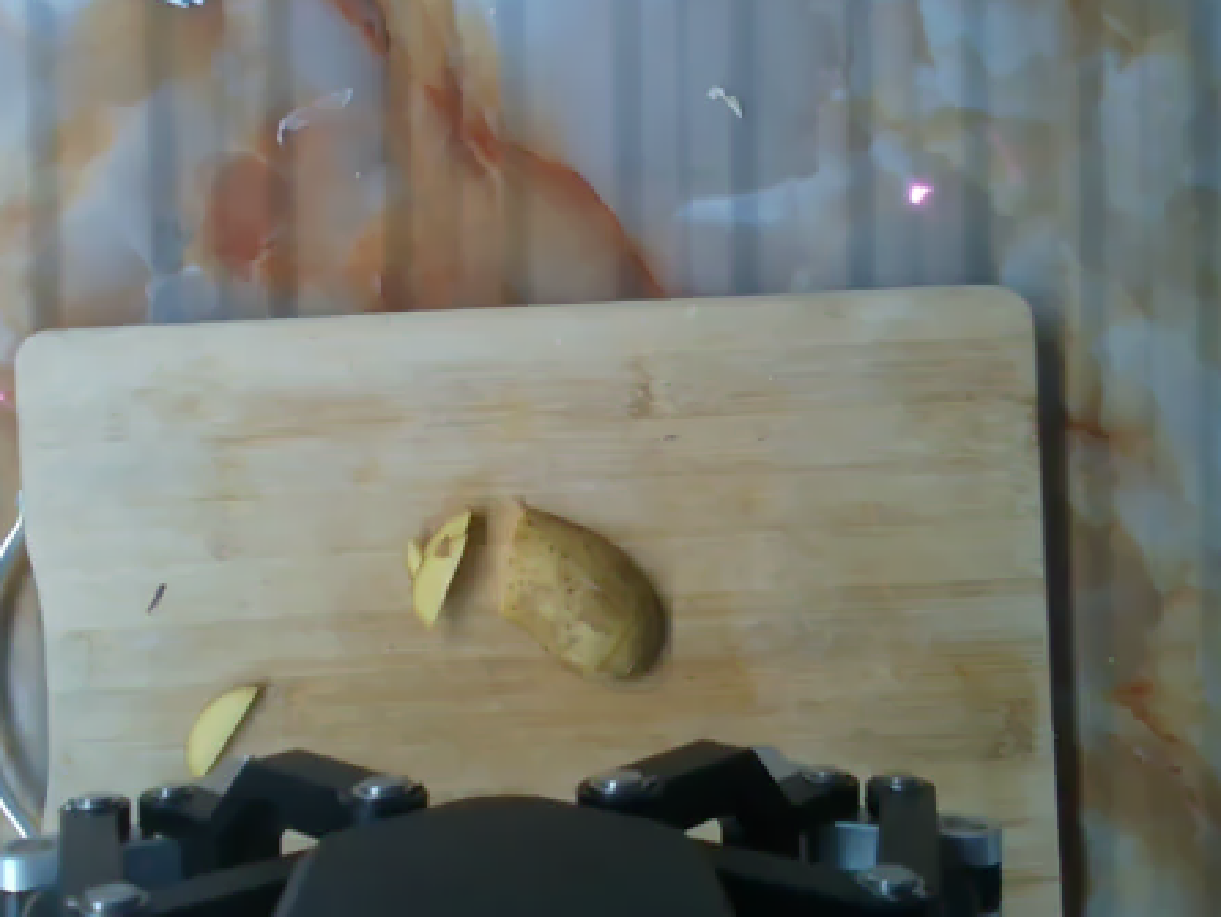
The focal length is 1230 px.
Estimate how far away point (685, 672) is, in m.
0.407
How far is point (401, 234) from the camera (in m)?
0.424
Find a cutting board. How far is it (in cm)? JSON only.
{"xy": [781, 439], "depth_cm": 40.7}
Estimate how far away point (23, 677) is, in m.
0.421
